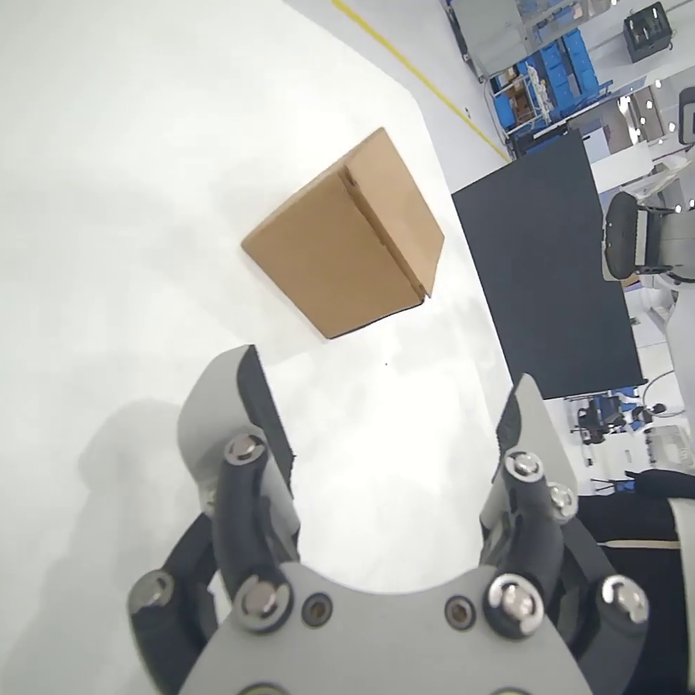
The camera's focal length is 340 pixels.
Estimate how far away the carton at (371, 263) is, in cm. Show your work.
True size ≈ 8.5 cm
Edge pixels: (308, 183), (408, 309)
Size in pixels = √((408 - 308)² + (309 - 183)²) = 161 px
Distance = focal length · true size / size in pixels = 340 · 8.5 / 161 = 18.0 cm
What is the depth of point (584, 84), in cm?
495.3
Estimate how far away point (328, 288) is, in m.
0.207
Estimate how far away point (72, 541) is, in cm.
11.5
